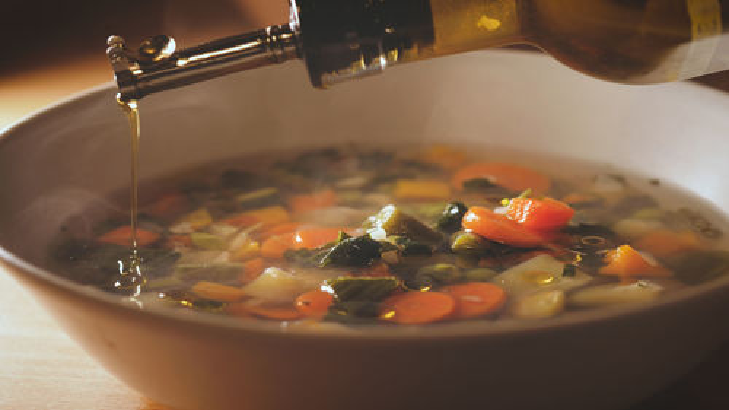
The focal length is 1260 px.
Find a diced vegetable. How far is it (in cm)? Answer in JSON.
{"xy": [538, 276], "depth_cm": 33.4}
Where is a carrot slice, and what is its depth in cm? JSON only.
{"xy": [503, 177], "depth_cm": 43.1}
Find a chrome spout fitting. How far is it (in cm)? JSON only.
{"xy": [196, 60], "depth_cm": 32.3}
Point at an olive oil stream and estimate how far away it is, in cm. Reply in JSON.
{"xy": [134, 260], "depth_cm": 35.8}
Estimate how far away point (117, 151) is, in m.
0.42
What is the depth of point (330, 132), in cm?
46.7
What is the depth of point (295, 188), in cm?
42.2
